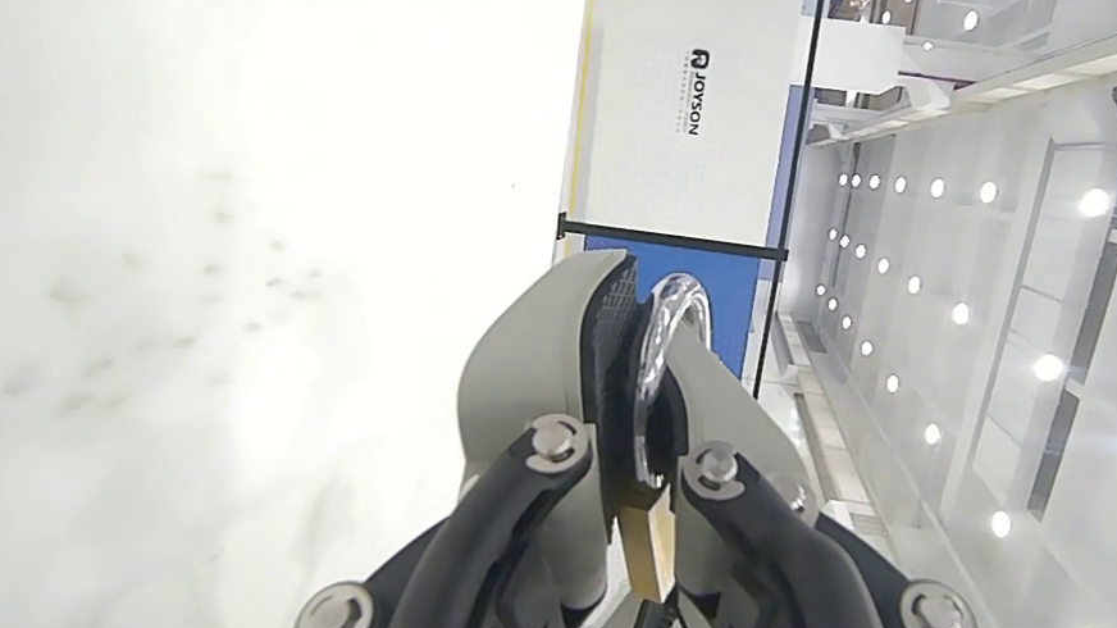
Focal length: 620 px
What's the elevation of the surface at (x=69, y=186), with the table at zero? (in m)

around 0.000 metres

